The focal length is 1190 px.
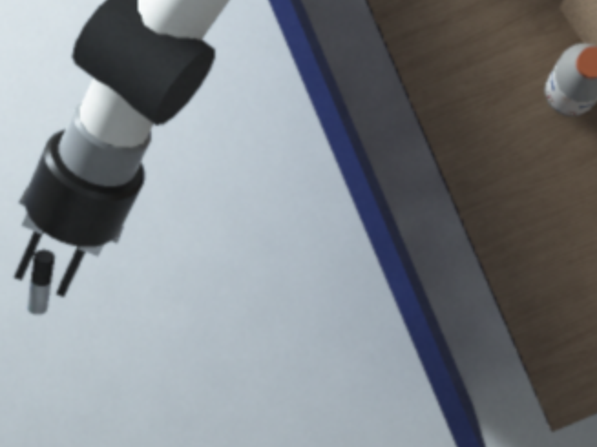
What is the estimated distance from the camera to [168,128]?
2019mm

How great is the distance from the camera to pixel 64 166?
96.2cm

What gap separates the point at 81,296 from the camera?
6.638ft

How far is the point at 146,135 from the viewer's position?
95.6cm

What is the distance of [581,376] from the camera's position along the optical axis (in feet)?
4.26
